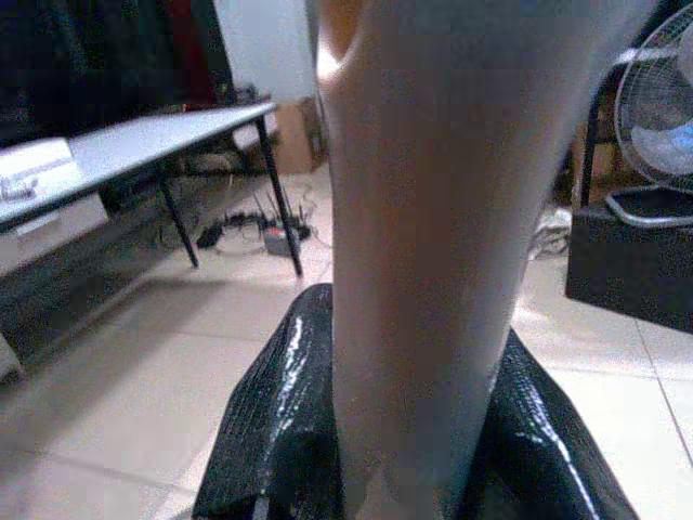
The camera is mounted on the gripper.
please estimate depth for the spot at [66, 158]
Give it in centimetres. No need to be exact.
100 centimetres
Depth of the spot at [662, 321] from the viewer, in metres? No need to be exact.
1.02 metres
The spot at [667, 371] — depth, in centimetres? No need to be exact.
90 centimetres
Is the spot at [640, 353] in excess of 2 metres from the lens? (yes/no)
No
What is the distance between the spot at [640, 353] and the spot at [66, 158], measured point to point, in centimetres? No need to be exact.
135 centimetres
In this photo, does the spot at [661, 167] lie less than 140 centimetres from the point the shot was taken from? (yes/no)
Yes
